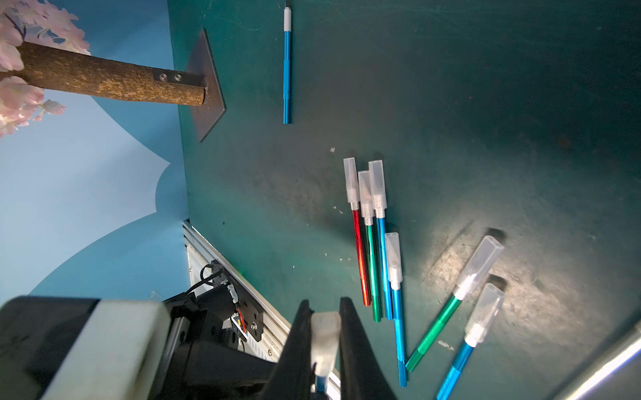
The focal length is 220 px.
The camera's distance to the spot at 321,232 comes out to 26.5 centimetres.
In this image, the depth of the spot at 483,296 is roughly 15.6 centimetres.
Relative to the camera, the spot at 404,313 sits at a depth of 20.7 centimetres.
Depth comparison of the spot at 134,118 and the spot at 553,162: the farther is the spot at 134,118.
